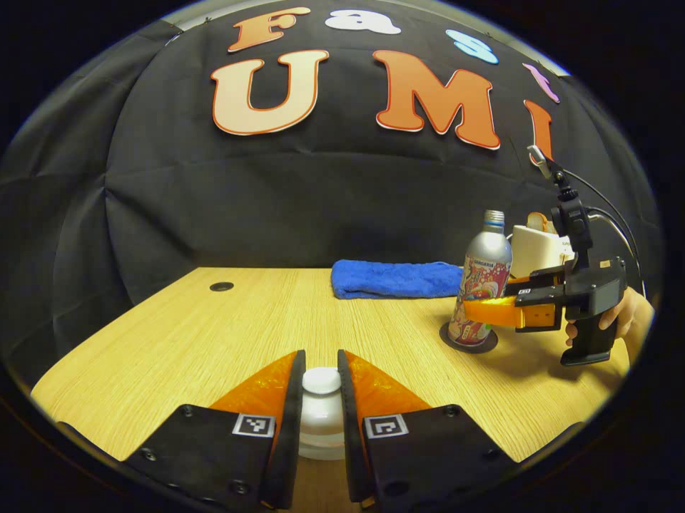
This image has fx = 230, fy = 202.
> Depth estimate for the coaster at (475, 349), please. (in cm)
25.3
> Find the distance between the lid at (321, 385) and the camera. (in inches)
3.9
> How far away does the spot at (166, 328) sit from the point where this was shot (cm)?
26.2
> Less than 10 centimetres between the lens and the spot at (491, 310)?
no
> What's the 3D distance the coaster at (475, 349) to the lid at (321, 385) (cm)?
26.3
